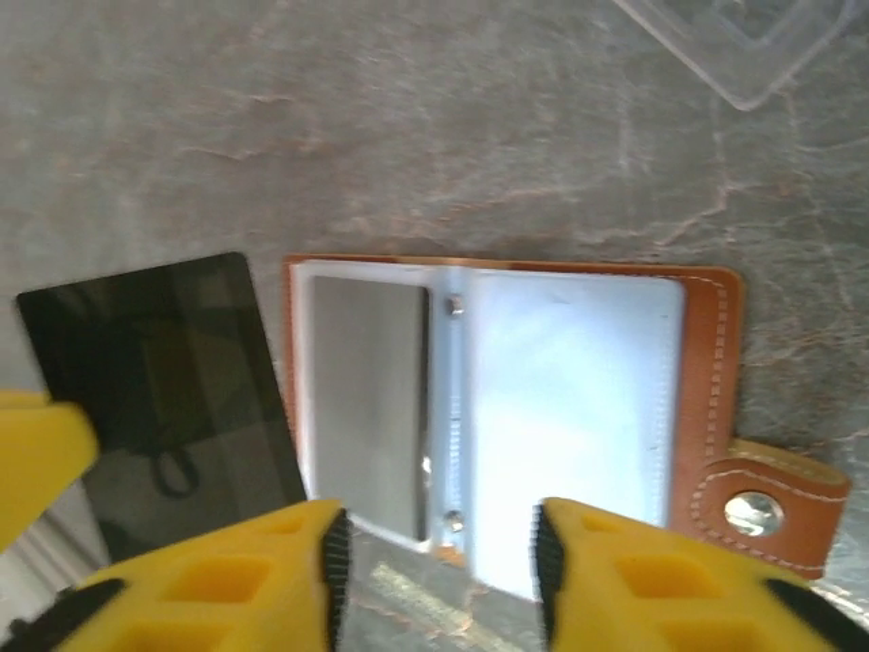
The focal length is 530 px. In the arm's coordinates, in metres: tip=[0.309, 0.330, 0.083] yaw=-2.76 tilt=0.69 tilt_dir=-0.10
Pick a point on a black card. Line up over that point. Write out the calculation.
Black card: at (150, 360)
Spot straight below the gripper: (567, 431)
Offset right in the image ≈ -0.091 m
Offset up in the image ≈ 0.017 m
Image right, in the arm's axes = (cos(yaw), sin(yaw)) = (cos(-2.76), sin(-2.76)) = (-0.928, -0.372)
Image up, in the arm's axes = (-sin(yaw), cos(yaw)) = (0.372, -0.928)
Move = offset right × image right + offset up × image up = -0.091 × (-0.928, -0.372) + 0.017 × (0.372, -0.928) = (0.091, 0.018) m
New position = tip + move = (0.309, 0.330) + (0.091, 0.018) = (0.400, 0.348) m
Length of the move = √(0.091² + 0.018²) = 0.093 m
Lined up already (within 0.02 m)? 0.093 ≥ 0.02, so no
